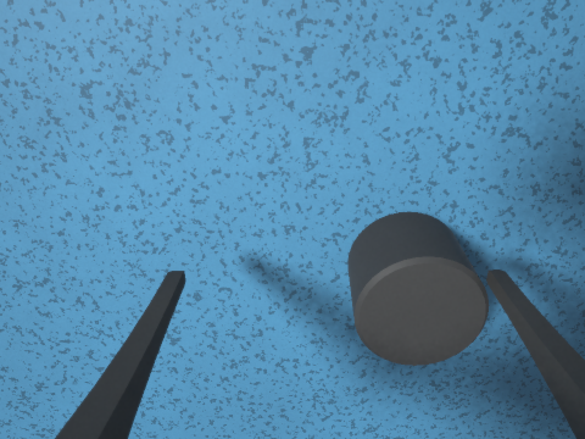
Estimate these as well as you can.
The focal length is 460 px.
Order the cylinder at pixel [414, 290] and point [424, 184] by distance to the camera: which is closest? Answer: the cylinder at pixel [414, 290]
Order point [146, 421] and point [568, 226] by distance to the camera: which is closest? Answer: point [568, 226]
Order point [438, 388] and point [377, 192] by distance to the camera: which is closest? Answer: point [377, 192]
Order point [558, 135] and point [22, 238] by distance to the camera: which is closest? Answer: point [558, 135]
